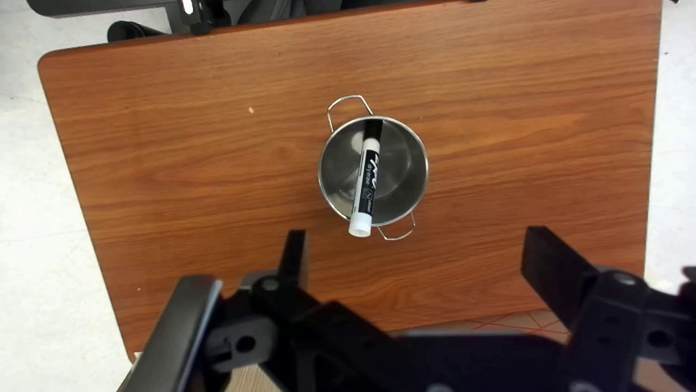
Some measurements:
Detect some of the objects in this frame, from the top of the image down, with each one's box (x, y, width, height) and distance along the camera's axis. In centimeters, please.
- silver metal pot: [318, 95, 110, 146], 40.4 cm
- black and white marker: [349, 119, 34, 118], 32.0 cm

